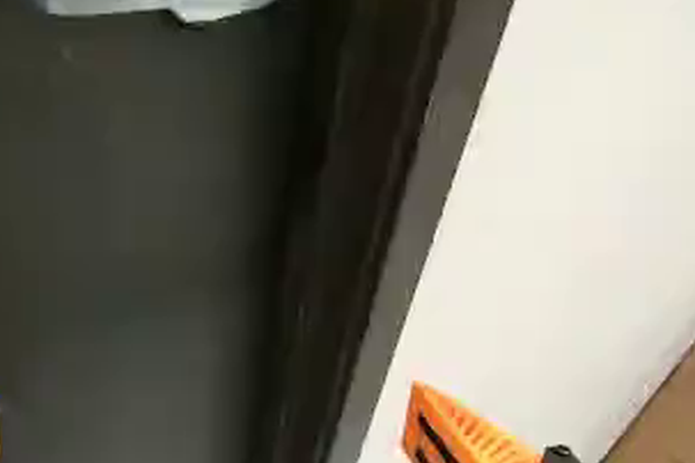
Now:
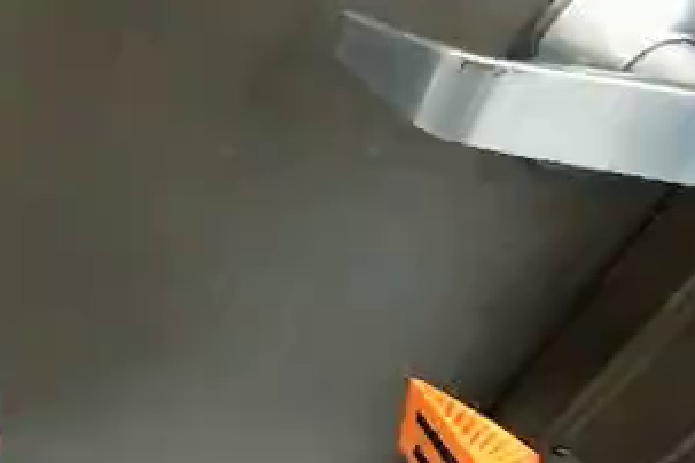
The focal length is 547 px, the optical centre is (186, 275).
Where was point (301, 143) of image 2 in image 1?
[1, 62]
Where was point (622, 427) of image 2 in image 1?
[346, 210]
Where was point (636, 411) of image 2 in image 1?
[348, 194]
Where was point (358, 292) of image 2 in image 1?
[117, 178]
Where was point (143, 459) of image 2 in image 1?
[10, 397]
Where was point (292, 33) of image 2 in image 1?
out of view
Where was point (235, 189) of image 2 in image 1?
out of view
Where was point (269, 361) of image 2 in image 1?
[74, 264]
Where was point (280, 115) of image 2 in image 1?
out of view
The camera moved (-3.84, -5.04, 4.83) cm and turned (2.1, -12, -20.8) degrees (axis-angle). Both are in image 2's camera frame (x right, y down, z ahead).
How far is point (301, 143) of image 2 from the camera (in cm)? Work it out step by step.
In image 1: (1, 62)
Lens distortion: small
Corrected for the turn = (1, 62) rotated by (-2.1, 12, 20.8) degrees = (200, 62)
Parallax in x = 200 - 301 = -101 px
Pixels from centre = 200 - 186 = 14 px
Depth = (focal length * move right - pixels from centre * move ahead) / parallax = (547 * (-3.84) - 14 * 4.83) / (-101) = (-2100.48 - 67.62) / (-101) = -2168.1 / (-101) = 21.5 cm
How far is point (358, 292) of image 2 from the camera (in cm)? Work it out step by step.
In image 1: (117, 178)
Lens distortion: small
Corrected for the turn = (117, 178) rotated by (-2.1, 12, 20.8) degrees = (265, 201)
Parallax in x = 265 - 358 = -93 px
Pixels from centre = 265 - 186 = 79 px
Depth = (focal length * move right - pixels from centre * move ahead) / parallax = (547 * (-3.84) - 79 * 4.83) / (-93) = (-2100.48 - 381.57) / (-93) = -2482.05 / (-93) = 26.7 cm
